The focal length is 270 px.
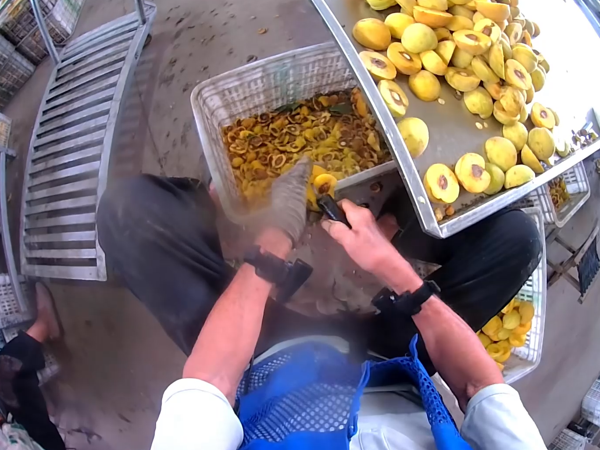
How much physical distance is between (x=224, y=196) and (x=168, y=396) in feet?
1.278

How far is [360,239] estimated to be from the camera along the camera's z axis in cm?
37.0

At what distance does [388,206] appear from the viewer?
79.9 cm

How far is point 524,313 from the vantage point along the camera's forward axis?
568 millimetres

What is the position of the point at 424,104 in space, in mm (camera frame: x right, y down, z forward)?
(226, -226, 424)

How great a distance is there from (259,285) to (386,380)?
0.231 metres

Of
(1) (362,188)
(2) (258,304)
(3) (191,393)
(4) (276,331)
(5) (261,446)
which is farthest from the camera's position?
(1) (362,188)

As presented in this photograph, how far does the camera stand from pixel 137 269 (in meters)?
0.302

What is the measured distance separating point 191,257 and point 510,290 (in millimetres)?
503

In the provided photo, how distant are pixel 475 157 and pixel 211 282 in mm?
470

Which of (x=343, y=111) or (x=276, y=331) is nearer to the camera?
(x=276, y=331)

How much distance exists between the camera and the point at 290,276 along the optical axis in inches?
15.84

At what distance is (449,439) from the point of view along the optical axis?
15.2 cm

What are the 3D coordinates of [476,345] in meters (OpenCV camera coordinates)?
(0.245, 0.172, 0.291)

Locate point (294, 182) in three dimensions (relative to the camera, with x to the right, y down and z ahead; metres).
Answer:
(-0.009, -0.063, 0.400)

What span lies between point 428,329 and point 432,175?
0.234 meters

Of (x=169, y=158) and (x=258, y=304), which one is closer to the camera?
(x=258, y=304)

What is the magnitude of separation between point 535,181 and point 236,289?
570mm

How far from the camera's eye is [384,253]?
35.7 centimetres

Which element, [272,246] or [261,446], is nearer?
[261,446]

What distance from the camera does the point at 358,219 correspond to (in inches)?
15.12

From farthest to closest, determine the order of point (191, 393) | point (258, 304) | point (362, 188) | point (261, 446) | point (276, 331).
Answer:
point (362, 188) → point (276, 331) → point (258, 304) → point (191, 393) → point (261, 446)

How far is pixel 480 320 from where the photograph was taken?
1.241 feet
